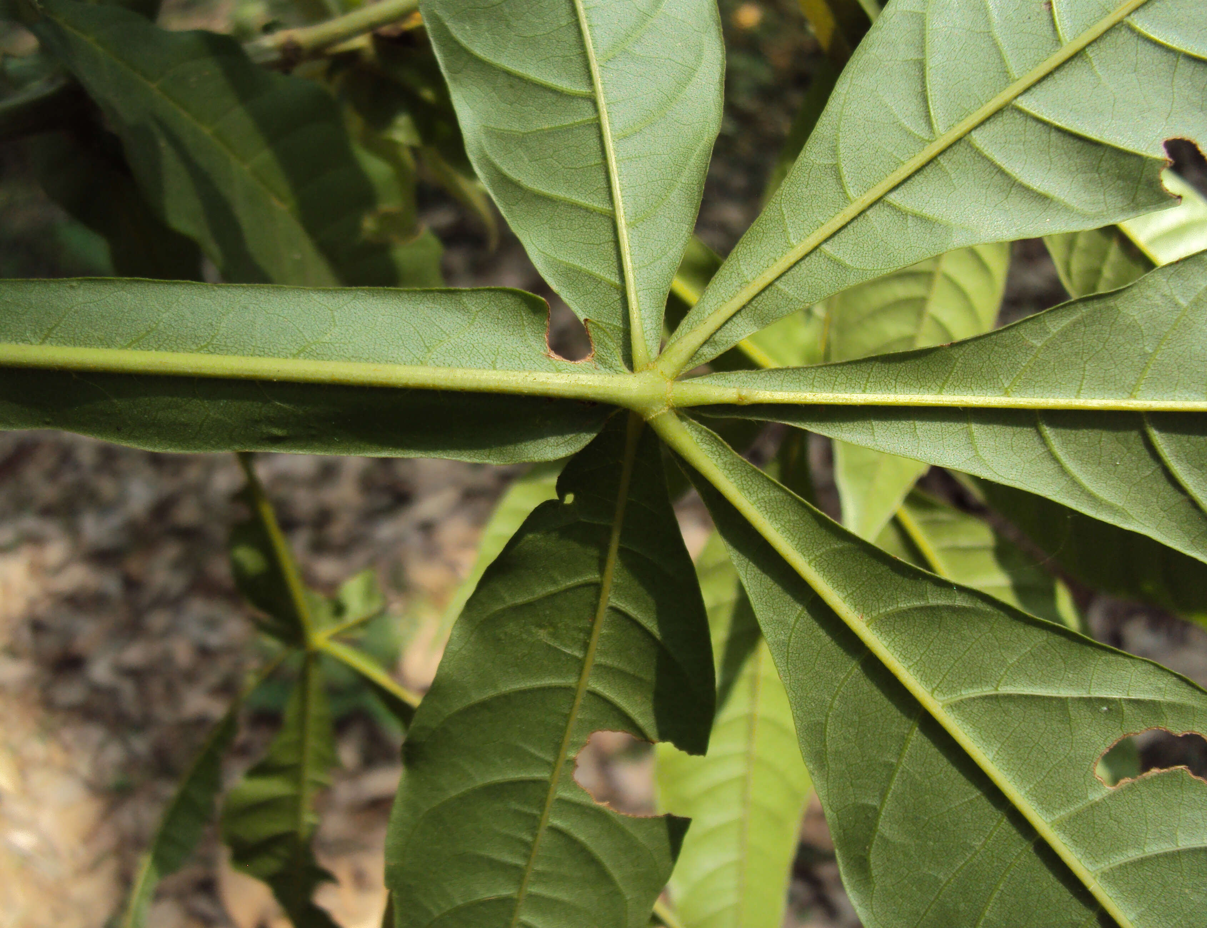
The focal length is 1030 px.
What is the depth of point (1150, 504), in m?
0.055
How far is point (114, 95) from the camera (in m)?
0.063
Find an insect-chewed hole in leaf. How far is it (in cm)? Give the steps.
Position in the image: (617, 771)
Edges: (589, 737), (653, 813)
Span in pixels = √((653 − 589)² + (813 − 737)²) = 99 px
Real span ≈ 1.5 cm
Distance from the camera = focal length × real span / span in pixels = 1030 × 1.5 / 99 = 15.6 cm
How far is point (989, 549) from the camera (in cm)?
7.4
